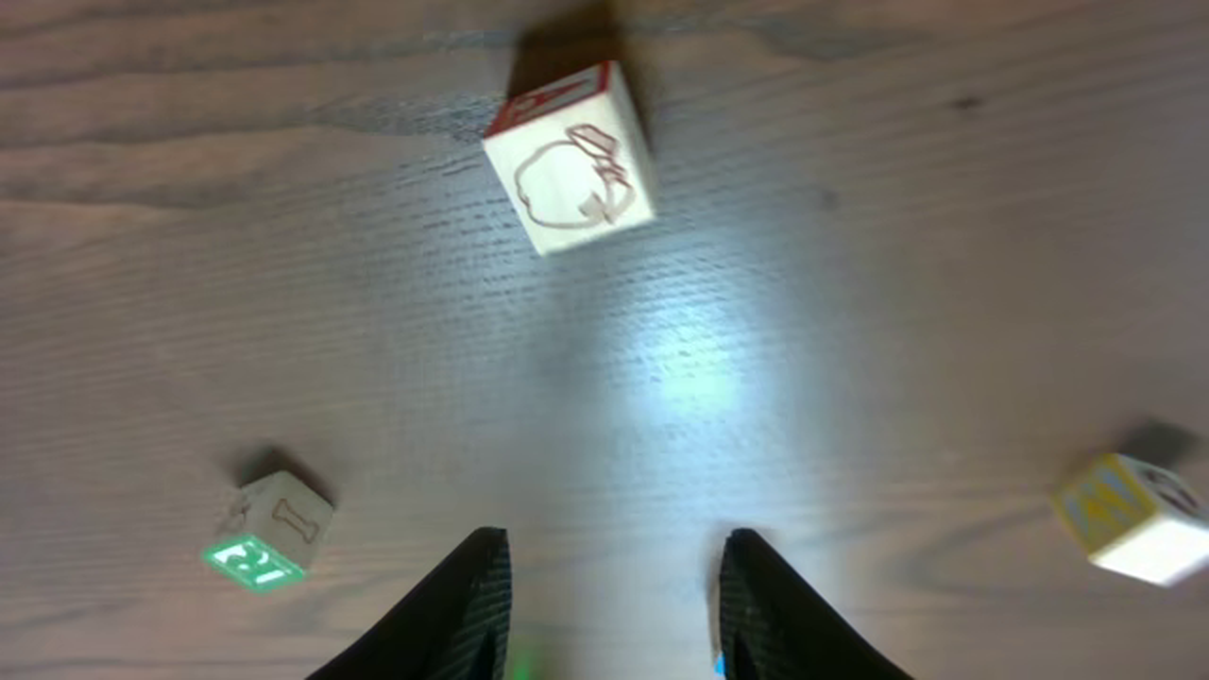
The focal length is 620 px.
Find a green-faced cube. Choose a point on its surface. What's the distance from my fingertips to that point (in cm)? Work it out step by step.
Where the fingertips would meet: pixel (603, 557), depth ≈ 9.5 cm
Green-faced cube: pixel (274, 526), depth ≈ 22.8 cm
Ahead = object depth - fingertip depth = 22.8 - 9.5 = 13.3 cm
Right of the fingertips ≈ -12.4 cm
Down from the fingertips ≈ 3.6 cm
Total distance = sqrt(ahead^2 + right^2 + down^2) = sqrt(13.3^2 + (-12.4)^2 + 3.6^2) = 18.5 cm
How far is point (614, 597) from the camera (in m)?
0.290
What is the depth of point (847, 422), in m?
0.217
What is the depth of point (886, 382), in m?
0.205
